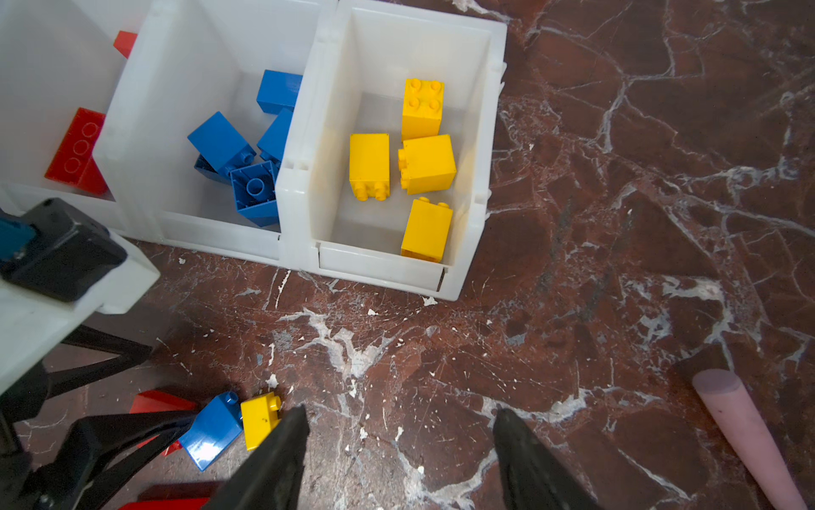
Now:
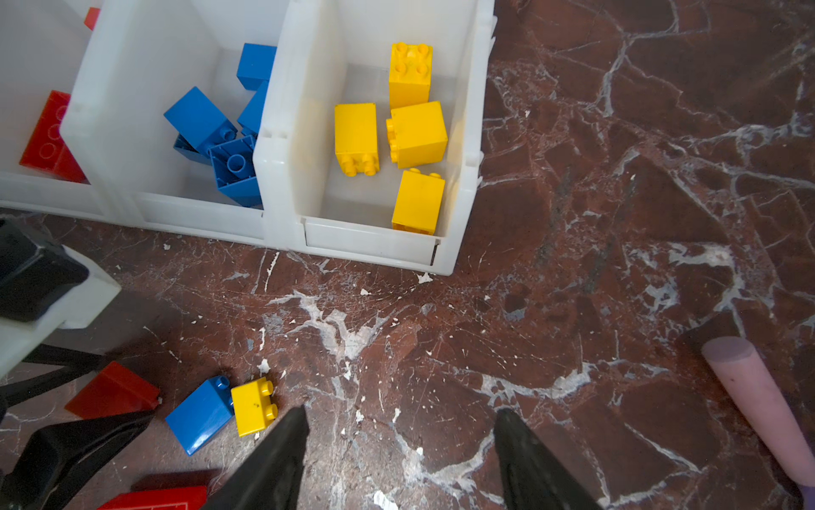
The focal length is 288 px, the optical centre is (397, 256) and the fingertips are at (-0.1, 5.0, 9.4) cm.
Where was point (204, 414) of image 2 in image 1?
[212, 427]
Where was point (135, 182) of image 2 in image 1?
[158, 201]
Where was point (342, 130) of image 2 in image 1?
[356, 158]
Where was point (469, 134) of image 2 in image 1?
[479, 173]
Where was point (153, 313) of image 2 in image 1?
[166, 325]
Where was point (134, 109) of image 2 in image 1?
[161, 132]
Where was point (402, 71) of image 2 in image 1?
[415, 106]
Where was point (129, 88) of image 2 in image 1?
[158, 113]
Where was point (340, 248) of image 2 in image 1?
[351, 272]
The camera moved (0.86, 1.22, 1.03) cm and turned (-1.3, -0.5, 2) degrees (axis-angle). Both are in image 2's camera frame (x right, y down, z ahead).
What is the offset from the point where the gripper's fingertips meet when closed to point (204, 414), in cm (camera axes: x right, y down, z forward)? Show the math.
Same point in image 1: (212, 427)
Lens distortion: small
Corrected for the turn = (212, 427) rotated by (1.3, 0.5, -2) degrees = (224, 424)
Parallax in x = 224 − 204 = 20 px
Pixels from centre = 224 − 397 = -173 px
Depth = (focal length × move right − pixels from centre × move ahead) / parallax = (288 × 0.86 − (-173) × 1.03) / 20 = (247.68 − (-178.19)) / 20 = 425.87 / 20 = 21.3 cm
Right of the camera ≈ -14.3 cm
Down from the camera ≈ 10.9 cm
Offset = (right, down, depth) − fingertips = (-14.3, 10.9, 21.3) − (-0.1, 5.0, 9.4) = (-14.2, 5.9, 11.9) cm
Would the fingertips close on that exact spot? no
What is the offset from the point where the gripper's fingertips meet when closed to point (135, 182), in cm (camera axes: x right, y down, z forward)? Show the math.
Same point in image 1: (158, 201)
Lens distortion: small
Corrected for the turn = (158, 201) rotated by (1.3, 0.5, -2) degrees = (159, 203)
Parallax in x = 159 − 135 = 24 px
Pixels from centre = 159 − 397 = -238 px
Depth = (focal length × move right − pixels from centre × move ahead) / parallax = (288 × 0.86 − (-238) × 1.03) / 24 = (247.68 − (-245.14)) / 24 = 492.82 / 24 = 20.5 cm
Right of the camera ≈ -18.6 cm
Down from the camera ≈ -4.9 cm
Offset = (right, down, depth) − fingertips = (-18.6, -4.9, 20.5) − (-0.1, 5.0, 9.4) = (-18.5, -9.9, 11.1) cm
Would the fingertips close on that exact spot? no
